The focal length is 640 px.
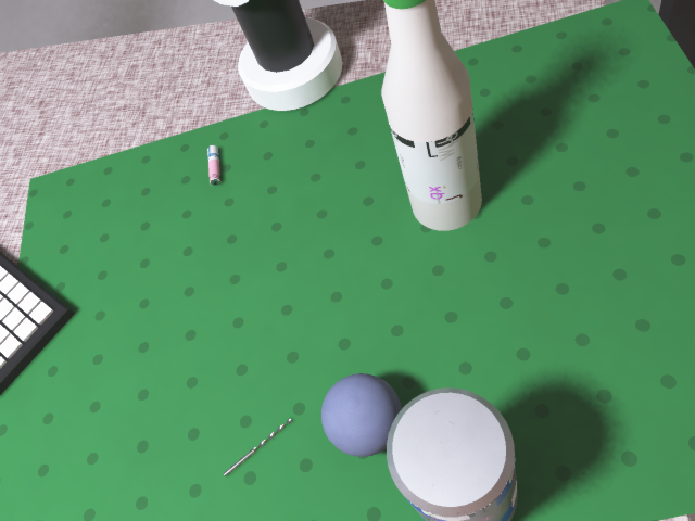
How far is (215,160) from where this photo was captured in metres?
0.629

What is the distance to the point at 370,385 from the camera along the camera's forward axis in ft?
1.416

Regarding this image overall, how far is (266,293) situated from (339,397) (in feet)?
0.492

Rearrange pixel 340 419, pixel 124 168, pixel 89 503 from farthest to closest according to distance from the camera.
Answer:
pixel 124 168 → pixel 89 503 → pixel 340 419

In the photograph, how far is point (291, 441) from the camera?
47.9 cm

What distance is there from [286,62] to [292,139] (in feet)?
0.241

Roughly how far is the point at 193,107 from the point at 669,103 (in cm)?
46.2

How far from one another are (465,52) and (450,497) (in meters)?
0.457

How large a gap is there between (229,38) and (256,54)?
12.8 centimetres

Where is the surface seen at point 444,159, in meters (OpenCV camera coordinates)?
(0.069, -0.072, 0.458)

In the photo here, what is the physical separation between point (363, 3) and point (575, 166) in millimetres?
317

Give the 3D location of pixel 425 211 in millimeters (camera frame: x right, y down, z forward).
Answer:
(63, -40, 522)

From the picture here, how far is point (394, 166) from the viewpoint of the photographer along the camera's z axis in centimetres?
58.4

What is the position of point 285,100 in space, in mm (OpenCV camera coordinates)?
(-62, -158, 635)

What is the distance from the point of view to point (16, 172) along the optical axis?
70.5cm

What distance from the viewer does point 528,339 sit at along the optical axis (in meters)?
0.475

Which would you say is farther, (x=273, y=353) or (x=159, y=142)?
(x=159, y=142)

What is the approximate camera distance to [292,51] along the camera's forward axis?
0.615 meters

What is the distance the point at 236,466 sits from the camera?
476mm

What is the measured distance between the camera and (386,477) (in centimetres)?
45.0

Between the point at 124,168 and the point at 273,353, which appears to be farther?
the point at 124,168

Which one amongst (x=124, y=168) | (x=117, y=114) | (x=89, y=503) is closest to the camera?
(x=89, y=503)
